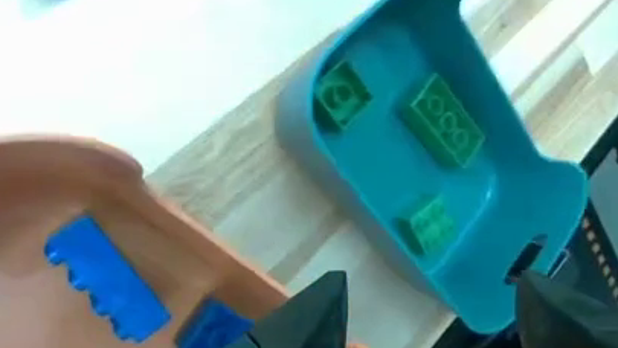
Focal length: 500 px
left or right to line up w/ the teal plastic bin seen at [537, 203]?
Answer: That's right.
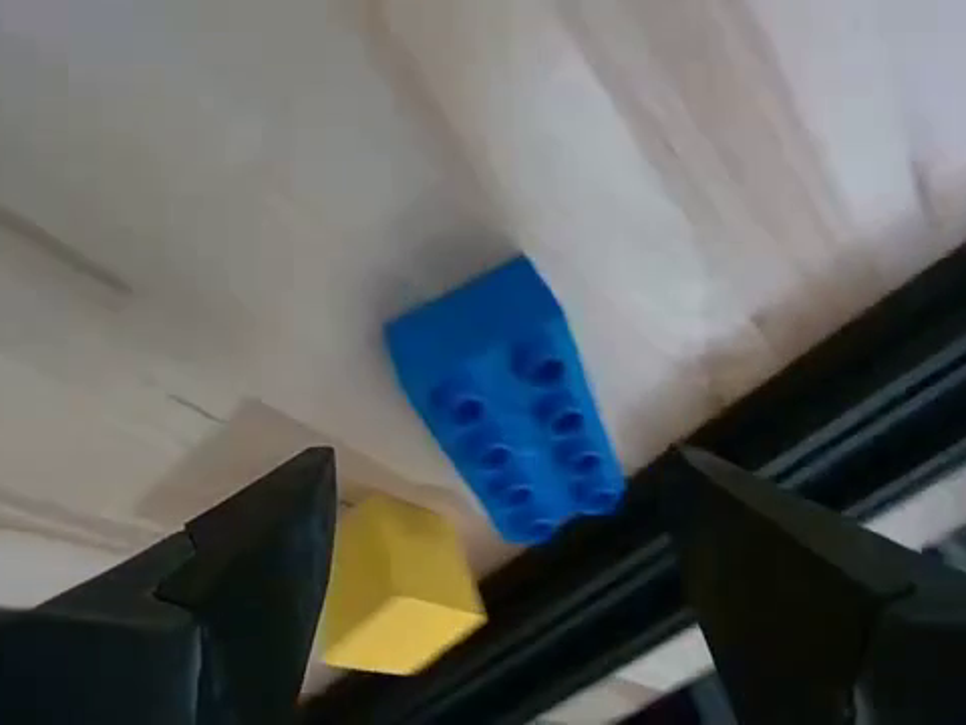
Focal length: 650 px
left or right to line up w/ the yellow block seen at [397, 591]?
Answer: That's left.
